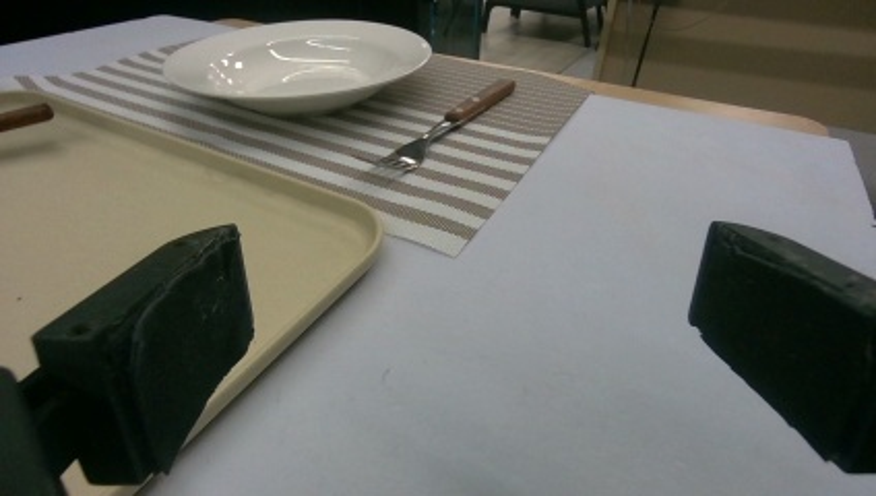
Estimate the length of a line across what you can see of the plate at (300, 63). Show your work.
Real size: about 19.7 cm
Edge pixels: (164, 68), (420, 68)
Apparent size = 420 - 164 = 256 px
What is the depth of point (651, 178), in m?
0.283
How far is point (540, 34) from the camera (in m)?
3.391
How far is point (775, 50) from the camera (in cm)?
119.6
